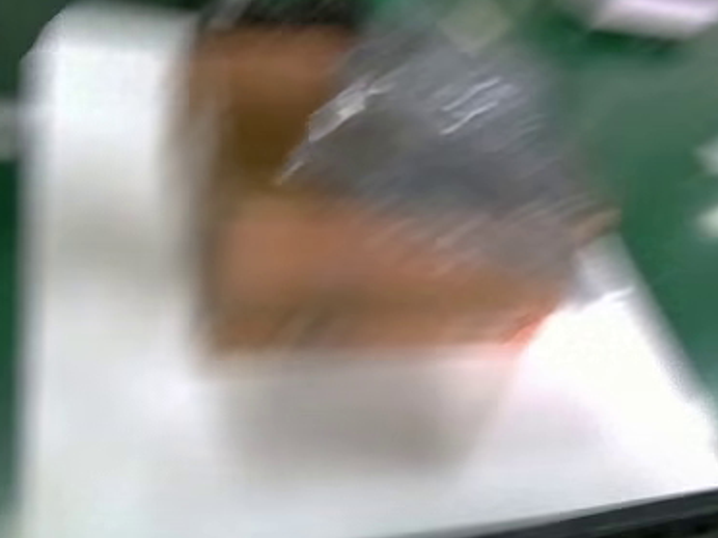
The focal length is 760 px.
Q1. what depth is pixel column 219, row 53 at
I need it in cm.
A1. 69.5 cm.

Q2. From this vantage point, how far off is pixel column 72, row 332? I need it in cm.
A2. 60.8 cm.

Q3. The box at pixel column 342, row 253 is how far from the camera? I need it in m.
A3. 0.562 m.

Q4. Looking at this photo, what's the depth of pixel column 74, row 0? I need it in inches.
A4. 91.4 in.

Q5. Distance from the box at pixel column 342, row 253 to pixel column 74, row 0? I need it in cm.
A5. 207.2 cm.

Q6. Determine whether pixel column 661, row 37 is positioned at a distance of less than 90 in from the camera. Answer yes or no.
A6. No.

